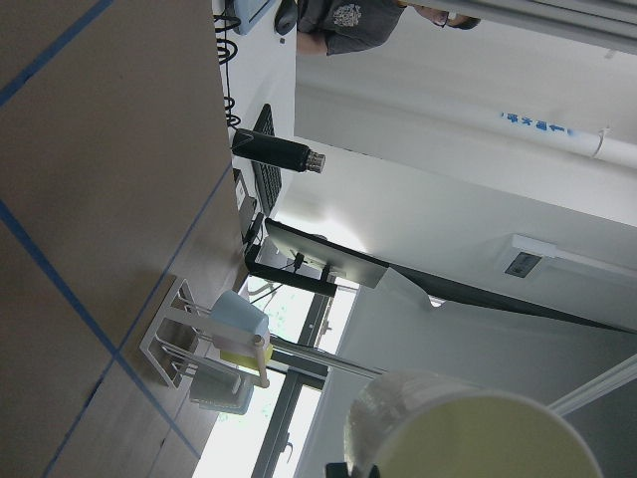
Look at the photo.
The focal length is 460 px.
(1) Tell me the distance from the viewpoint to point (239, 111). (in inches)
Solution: 44.1in
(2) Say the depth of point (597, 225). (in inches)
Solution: 92.5in
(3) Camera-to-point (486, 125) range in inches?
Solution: 97.0in
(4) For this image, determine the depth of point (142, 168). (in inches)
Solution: 22.5in
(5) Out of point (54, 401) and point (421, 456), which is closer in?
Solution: Point (421, 456)
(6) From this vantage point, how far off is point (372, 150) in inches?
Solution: 97.1in
